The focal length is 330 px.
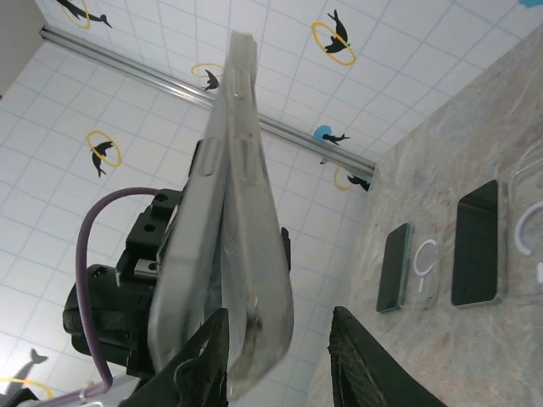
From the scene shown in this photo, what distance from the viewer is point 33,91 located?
2.745 feet

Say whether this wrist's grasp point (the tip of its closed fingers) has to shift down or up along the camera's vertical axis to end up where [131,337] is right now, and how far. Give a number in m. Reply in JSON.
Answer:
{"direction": "down", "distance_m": 0.061}

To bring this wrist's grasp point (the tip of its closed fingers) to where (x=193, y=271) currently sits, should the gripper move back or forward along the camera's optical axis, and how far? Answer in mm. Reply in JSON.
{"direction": "back", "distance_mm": 21}

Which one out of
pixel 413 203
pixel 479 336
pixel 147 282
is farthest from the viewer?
pixel 413 203

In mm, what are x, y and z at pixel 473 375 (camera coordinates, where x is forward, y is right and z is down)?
(319, 193, 166)

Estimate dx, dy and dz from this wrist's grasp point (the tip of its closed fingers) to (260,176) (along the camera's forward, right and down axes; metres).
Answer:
(0.000, -0.006, -0.042)

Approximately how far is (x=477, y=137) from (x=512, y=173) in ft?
0.38

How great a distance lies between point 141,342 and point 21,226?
0.70 metres

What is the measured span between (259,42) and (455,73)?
37.3 centimetres

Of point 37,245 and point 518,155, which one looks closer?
point 518,155

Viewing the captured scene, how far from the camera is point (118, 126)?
2.805 ft

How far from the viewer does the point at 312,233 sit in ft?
2.87

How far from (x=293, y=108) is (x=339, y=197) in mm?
270

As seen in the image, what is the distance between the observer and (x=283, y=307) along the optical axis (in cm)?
7.7

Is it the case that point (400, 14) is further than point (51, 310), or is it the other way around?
point (51, 310)

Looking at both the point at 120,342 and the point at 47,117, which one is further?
the point at 47,117

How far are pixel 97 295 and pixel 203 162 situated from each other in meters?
0.20

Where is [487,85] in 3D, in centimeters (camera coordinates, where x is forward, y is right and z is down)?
(50.3, 32.6, -18.2)

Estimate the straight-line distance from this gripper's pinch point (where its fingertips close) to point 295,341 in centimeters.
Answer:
75.8

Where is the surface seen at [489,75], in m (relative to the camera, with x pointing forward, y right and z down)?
(0.509, 0.333, -0.200)

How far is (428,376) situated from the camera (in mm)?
375

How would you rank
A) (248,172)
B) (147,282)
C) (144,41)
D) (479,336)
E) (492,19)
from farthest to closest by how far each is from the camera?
(144,41) → (492,19) → (479,336) → (147,282) → (248,172)

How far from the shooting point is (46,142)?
2.662 feet

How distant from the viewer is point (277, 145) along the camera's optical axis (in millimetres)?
922

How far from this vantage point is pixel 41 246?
75.0 centimetres

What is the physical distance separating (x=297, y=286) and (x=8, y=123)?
81.8 cm

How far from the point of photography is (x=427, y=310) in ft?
1.40
